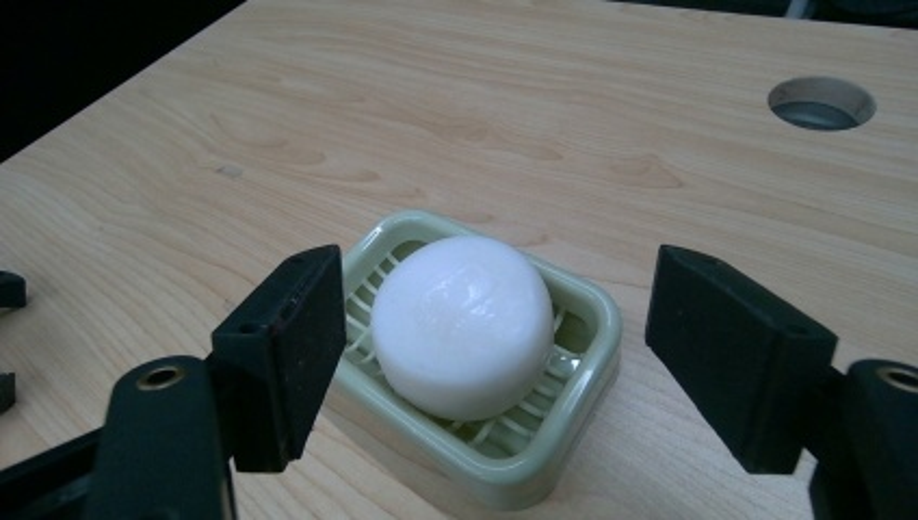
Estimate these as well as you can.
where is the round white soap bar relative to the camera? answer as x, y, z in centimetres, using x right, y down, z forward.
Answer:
(0.1, 2.2, 16.0)
